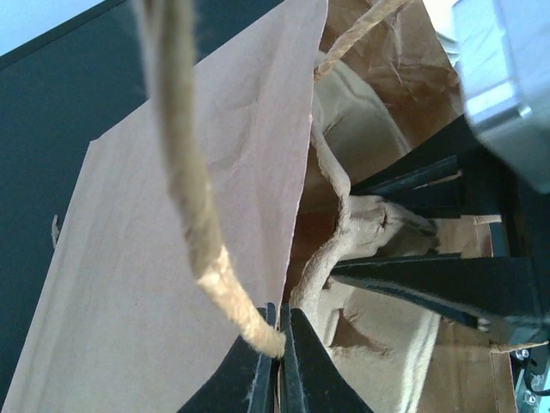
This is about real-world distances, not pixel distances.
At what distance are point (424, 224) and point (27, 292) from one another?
0.382 metres

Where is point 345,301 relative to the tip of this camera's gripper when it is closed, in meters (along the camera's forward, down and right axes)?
(0.078, 0.015, 0.035)

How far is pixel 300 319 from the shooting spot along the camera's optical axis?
0.081m

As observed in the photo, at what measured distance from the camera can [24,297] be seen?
0.340 m

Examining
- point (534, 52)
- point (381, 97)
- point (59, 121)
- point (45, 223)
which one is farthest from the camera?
point (59, 121)

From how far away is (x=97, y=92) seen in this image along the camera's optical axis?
452 mm

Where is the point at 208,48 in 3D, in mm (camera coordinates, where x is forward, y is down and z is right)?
(523, -250, -105)

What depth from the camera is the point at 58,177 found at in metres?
0.395

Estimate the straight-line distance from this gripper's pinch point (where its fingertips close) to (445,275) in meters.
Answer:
0.063

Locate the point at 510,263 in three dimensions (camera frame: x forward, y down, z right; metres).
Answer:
(0.103, 0.017, 0.073)

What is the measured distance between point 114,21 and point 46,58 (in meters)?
0.116

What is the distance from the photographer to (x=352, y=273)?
0.471ft

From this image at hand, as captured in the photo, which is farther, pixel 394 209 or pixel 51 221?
pixel 51 221

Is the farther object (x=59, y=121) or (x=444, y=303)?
(x=59, y=121)

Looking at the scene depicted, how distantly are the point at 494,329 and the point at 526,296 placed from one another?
23 mm

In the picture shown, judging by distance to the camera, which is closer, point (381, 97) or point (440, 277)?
point (440, 277)

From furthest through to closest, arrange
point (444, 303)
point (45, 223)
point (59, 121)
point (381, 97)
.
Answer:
point (59, 121), point (45, 223), point (381, 97), point (444, 303)

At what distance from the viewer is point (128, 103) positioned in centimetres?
45.5

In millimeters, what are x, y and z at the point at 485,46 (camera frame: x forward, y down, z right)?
(71, -34, 44)

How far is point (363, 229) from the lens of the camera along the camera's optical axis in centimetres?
13.9

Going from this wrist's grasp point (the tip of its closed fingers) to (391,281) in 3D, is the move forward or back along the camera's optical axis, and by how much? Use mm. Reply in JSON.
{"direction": "forward", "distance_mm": 35}

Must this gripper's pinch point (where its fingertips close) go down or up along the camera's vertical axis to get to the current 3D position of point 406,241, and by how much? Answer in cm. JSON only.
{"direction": "up", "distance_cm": 1.9}

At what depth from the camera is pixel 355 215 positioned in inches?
5.54

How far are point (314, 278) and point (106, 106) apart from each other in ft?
1.428

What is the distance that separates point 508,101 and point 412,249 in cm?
10.0

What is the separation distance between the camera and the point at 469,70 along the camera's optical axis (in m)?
0.073
